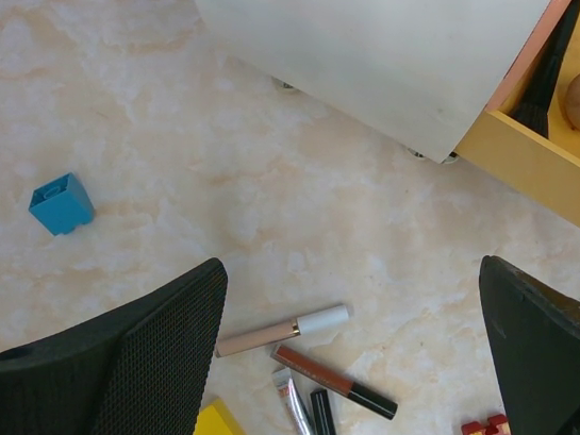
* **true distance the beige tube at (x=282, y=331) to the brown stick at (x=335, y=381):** 5 centimeters
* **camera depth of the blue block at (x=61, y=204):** 37 centimeters
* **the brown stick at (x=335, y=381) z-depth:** 35 centimeters
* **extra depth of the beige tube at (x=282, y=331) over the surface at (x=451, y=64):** 16 centimeters
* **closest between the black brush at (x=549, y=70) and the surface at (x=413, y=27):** the surface at (x=413, y=27)
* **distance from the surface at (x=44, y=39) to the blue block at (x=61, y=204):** 16 centimeters
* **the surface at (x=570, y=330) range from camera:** 8 centimeters
